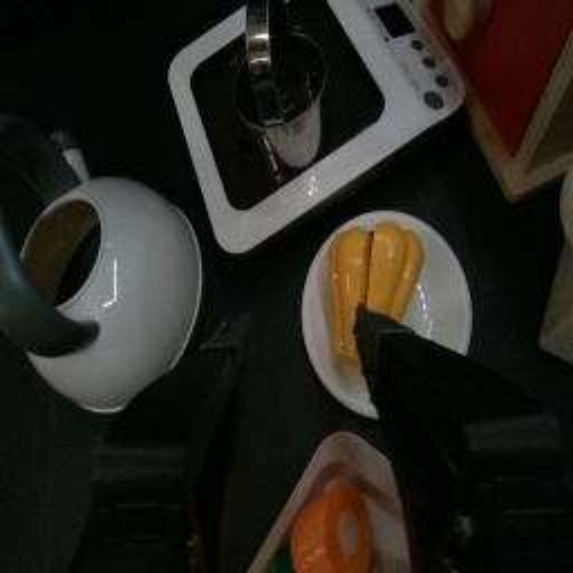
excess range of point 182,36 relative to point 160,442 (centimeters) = 28
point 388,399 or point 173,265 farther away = point 173,265
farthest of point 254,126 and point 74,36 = point 74,36
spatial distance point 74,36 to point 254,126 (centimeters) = 33
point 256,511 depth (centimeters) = 20
